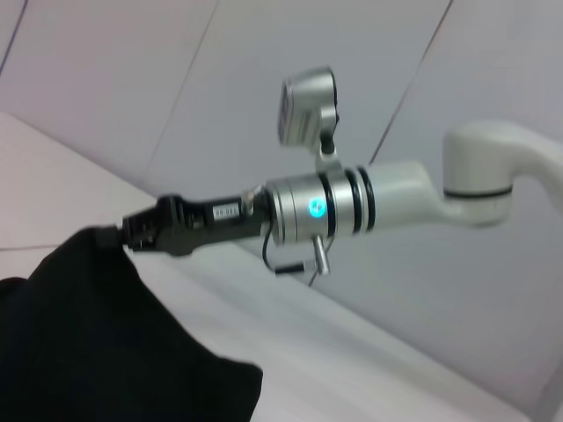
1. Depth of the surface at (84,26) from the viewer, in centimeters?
Depth: 99.7 cm.
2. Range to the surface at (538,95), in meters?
0.777 m, roughly.
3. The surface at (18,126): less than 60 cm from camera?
No
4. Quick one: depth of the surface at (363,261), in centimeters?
Estimated at 86.6 cm.
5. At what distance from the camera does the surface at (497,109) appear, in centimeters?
Roughly 79.3 cm.
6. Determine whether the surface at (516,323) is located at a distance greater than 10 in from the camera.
Yes
